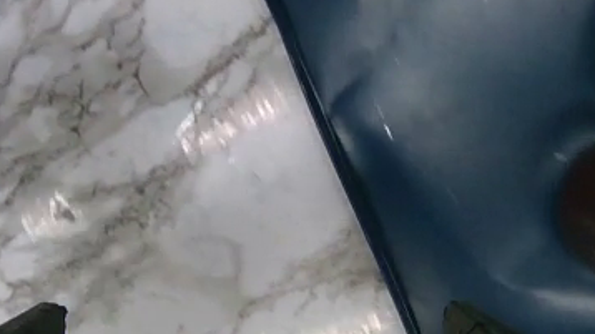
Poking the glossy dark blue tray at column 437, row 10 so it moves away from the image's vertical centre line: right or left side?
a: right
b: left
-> b: left
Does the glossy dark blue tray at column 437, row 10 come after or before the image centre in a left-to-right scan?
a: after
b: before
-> a: after
